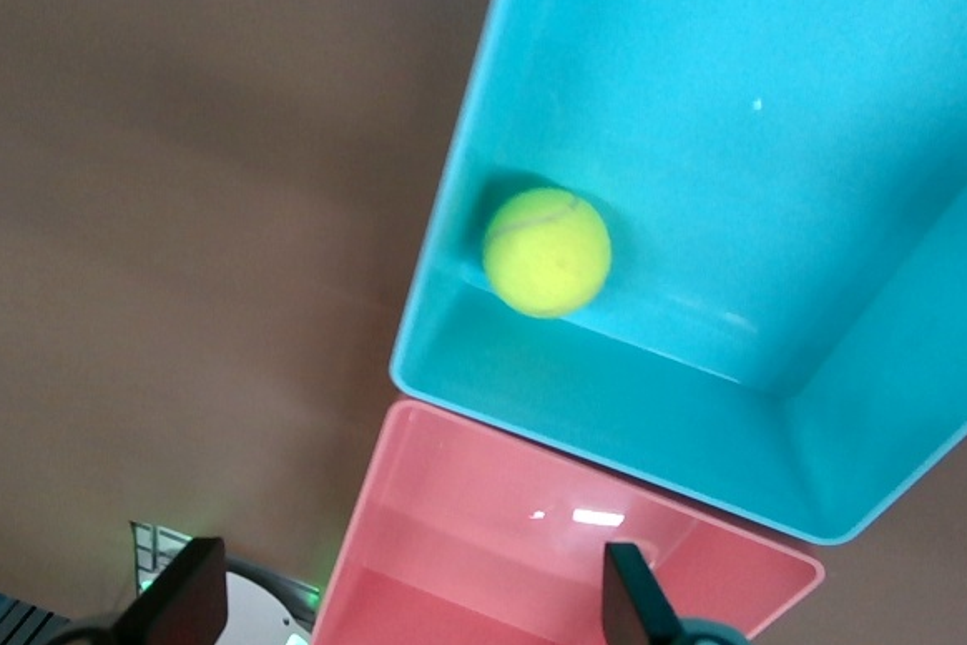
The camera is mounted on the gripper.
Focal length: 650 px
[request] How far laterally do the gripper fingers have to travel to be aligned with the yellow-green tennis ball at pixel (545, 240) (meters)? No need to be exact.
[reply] Right: 0.05 meters
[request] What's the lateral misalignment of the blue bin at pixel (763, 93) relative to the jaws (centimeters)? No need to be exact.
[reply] Right: 16 centimeters
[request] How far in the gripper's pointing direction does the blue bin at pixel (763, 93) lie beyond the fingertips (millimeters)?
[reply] 157 millimeters
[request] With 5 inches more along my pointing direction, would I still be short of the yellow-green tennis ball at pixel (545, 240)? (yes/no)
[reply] Yes
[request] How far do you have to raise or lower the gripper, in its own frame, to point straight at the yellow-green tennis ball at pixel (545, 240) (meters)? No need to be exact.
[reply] Up: 0.08 meters
